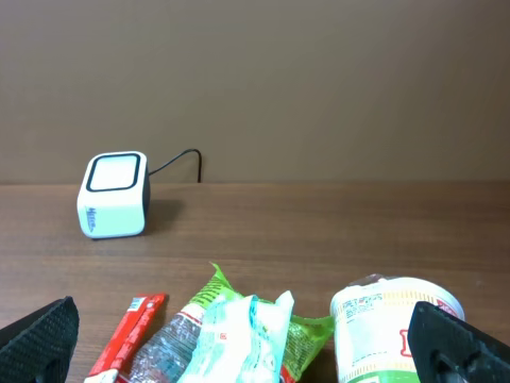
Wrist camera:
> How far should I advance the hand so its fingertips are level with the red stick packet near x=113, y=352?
Roughly 12.4 cm.
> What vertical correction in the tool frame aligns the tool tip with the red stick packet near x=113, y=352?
16.2 cm down.
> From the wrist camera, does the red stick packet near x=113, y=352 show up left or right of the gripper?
Left.
